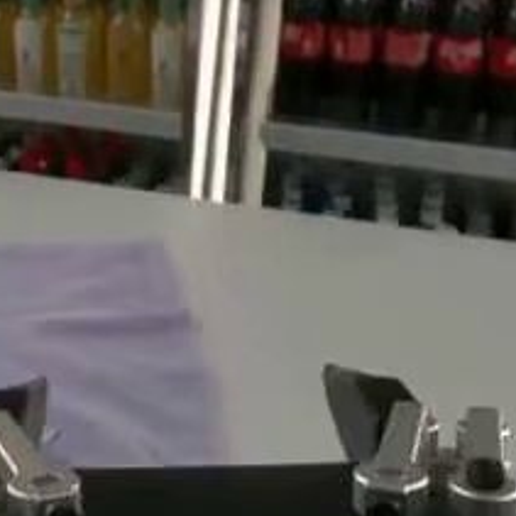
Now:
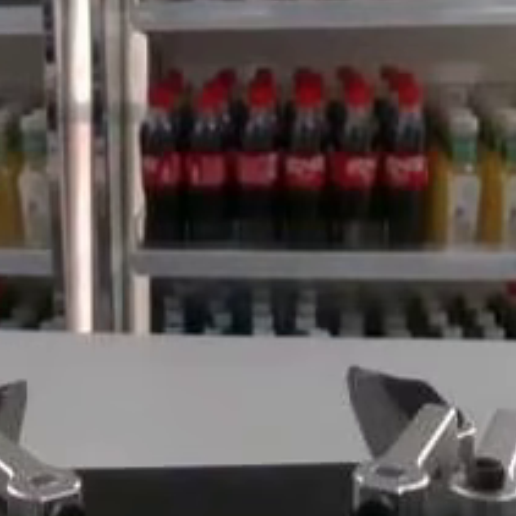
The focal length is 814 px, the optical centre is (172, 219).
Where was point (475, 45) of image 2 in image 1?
out of view
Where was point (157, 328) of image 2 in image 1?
[273, 203]
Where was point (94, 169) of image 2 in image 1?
[233, 33]
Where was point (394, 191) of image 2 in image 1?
out of view
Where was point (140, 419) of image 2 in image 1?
[293, 305]
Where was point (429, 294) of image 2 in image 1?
out of view
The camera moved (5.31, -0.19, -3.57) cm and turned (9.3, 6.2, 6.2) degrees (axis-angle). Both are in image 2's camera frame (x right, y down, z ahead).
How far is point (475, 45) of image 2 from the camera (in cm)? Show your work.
Match in image 1: out of view, so can't triangulate
Depth: about 143.2 cm
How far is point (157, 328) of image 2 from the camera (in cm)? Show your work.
Match in image 1: (273, 203)
Lens distortion: small
Corrected for the turn = (273, 203) rotated by (-9.3, -6.2, -6.2) degrees = (190, 329)
Parallax in x = 190 - 157 = 33 px
Pixels from centre = 190 - 172 = 18 px
Depth = (focal length * move right - pixels from centre * move ahead) / parallax = (814 * 5.31 - 18 * (-3.57)) / 33 = (4322.34 - (-64.26)) / 33 = 4386.6 / 33 = 132.9 cm
